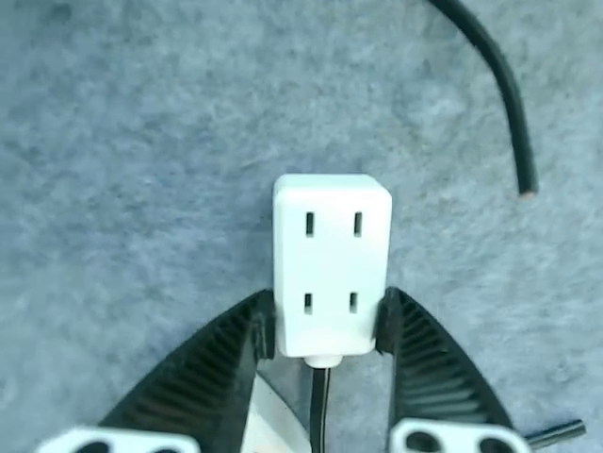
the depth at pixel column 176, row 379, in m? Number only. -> 0.088
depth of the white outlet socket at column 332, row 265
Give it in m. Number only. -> 0.109
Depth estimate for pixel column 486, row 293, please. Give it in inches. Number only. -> 5.4
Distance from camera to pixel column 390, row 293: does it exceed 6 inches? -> no
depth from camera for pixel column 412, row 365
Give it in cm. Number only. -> 9.3
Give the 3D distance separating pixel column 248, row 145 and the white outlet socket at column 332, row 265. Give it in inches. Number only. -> 1.6
